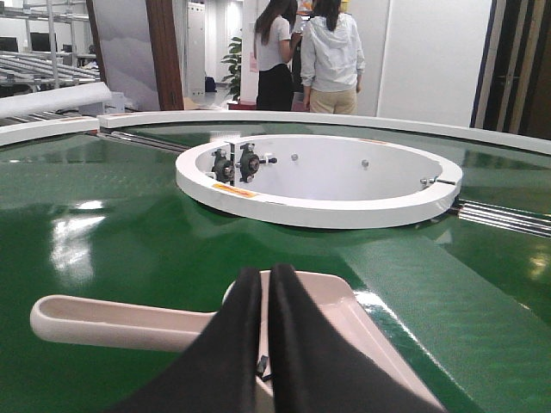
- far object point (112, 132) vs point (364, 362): Point (112, 132).
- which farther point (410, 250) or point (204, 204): Point (204, 204).
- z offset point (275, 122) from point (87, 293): 1.219 meters.
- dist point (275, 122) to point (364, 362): 1.628 meters.
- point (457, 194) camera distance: 0.790 meters.
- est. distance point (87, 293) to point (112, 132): 0.935 meters.
